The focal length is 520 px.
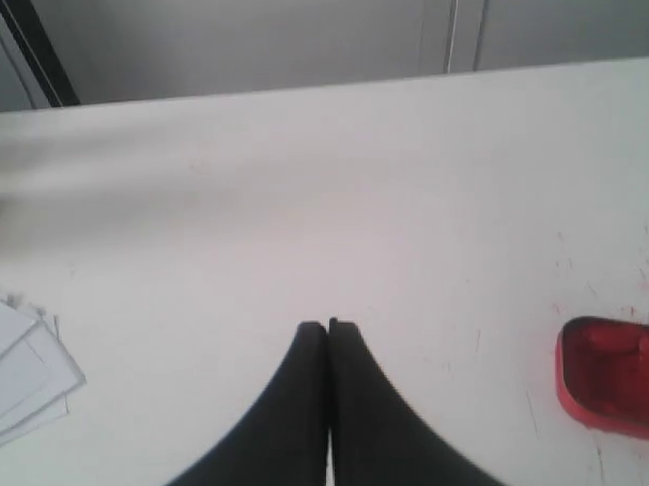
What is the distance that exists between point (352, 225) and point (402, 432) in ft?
1.454

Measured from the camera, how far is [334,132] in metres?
0.616

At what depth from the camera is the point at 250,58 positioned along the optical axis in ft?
3.356

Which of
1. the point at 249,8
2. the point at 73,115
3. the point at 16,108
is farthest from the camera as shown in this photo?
the point at 16,108

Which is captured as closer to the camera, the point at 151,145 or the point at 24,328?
the point at 24,328

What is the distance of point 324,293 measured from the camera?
46.5 cm

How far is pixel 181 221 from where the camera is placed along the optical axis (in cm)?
53.5

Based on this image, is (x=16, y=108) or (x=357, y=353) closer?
(x=357, y=353)

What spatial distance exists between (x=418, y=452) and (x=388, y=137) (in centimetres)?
55.9

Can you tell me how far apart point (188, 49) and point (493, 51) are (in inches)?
23.22

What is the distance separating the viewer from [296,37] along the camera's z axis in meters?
0.990

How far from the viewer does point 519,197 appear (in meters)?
0.528

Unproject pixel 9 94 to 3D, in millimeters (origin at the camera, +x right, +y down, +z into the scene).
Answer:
(-595, -281, 987)

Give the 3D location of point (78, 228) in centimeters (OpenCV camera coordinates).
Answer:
(-25.1, -1.6, 53.8)

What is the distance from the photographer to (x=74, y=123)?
66.0cm

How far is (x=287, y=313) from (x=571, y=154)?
0.353 metres

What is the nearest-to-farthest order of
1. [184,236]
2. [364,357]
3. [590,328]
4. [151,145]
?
[364,357]
[590,328]
[184,236]
[151,145]

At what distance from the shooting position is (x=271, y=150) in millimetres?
603

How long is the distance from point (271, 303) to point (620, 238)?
1.054 feet

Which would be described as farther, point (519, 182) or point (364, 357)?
point (519, 182)

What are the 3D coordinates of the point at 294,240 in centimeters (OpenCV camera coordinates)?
(-2.9, -0.2, 50.8)

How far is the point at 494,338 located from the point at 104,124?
1.713ft

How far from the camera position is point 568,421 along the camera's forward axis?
380 mm
